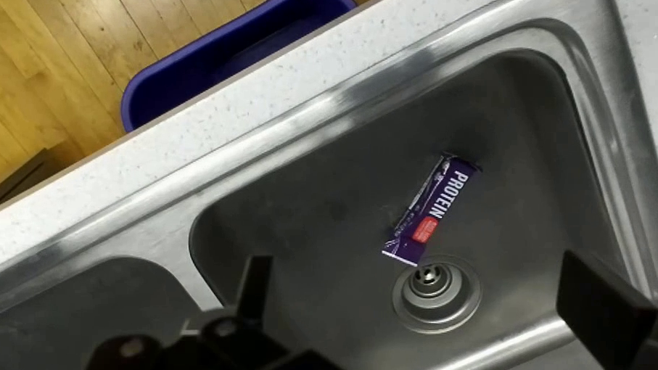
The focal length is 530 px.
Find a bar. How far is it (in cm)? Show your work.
Position in the image: (434, 208)
Opposite edges: (397, 259), (461, 159)
Size in the image = √((461 − 397)² + (259 − 159)²) = 119 px
Actual size ≈ 13.5 cm
Distance from the camera = focal length × actual size / size in the image = 530 × 13.5 / 119 = 60.1 cm
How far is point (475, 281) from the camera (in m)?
0.664
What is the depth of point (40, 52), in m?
1.175
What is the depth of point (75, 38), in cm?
116.8
